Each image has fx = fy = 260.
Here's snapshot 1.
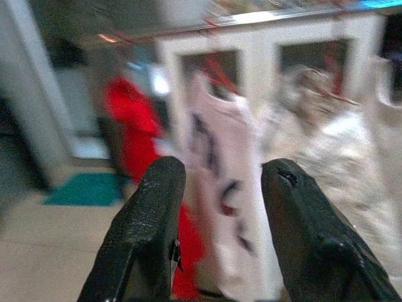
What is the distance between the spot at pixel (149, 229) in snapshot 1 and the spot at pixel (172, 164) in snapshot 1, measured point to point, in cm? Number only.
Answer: 3.0
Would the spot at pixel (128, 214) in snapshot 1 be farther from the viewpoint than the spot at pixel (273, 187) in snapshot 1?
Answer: no
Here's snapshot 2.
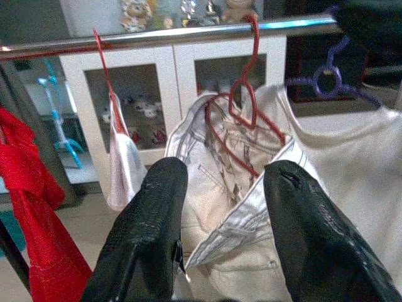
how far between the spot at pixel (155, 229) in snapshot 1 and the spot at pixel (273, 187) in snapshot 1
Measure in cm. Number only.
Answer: 4.5
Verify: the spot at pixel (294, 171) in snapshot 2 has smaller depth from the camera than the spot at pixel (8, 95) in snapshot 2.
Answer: yes
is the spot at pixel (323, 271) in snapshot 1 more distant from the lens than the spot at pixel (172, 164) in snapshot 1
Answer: no
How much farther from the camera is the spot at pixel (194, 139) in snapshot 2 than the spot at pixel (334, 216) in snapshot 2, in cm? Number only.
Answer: 37.1
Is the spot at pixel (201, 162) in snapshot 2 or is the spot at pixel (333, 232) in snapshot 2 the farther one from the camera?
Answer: spot at pixel (201, 162) in snapshot 2
